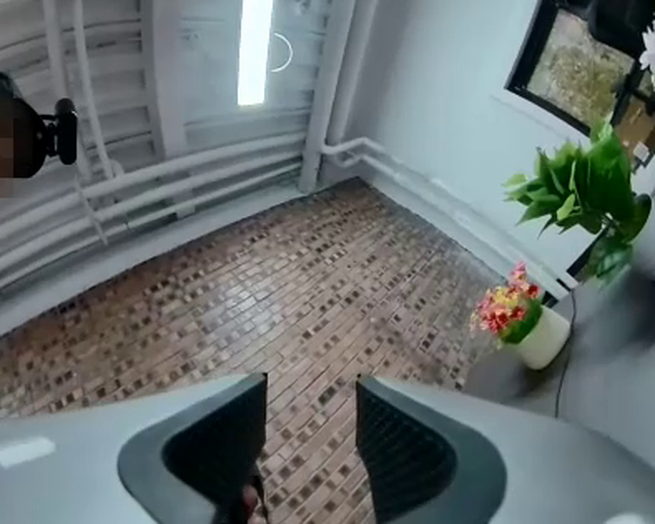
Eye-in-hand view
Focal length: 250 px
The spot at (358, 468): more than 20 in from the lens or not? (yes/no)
Yes.
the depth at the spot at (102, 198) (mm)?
1181 mm.
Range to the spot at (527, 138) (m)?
1.518 m.
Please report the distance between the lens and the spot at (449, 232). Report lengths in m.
2.362 m.
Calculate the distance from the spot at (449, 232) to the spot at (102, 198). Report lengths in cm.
285.8 cm.
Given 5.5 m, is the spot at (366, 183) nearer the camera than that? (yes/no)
Yes.
